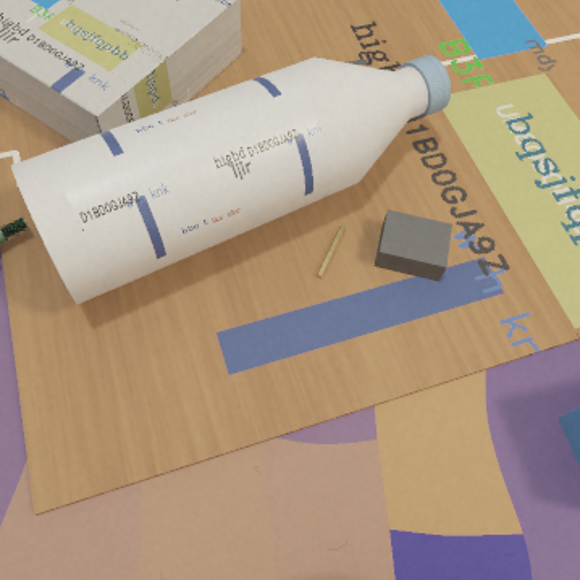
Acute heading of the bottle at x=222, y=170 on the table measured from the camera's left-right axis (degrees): 29
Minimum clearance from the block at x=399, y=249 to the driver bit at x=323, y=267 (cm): 1.8
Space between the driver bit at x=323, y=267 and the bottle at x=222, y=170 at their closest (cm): 1.7
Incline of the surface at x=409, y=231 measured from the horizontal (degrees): 0
